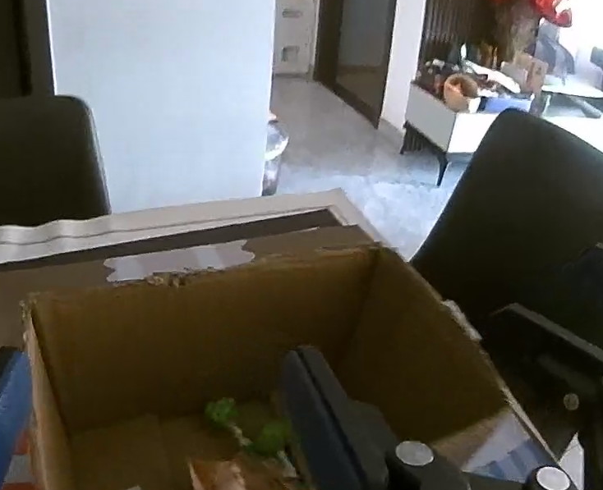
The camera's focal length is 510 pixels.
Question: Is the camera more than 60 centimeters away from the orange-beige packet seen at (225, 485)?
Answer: no

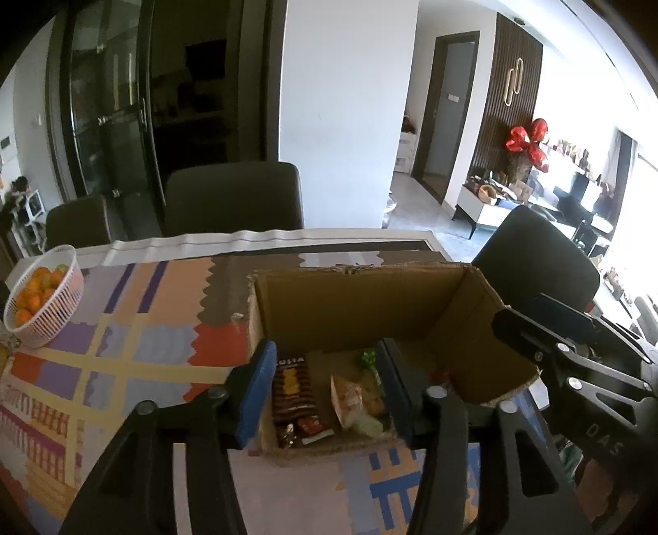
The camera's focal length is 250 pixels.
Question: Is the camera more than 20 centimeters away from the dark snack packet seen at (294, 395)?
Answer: yes

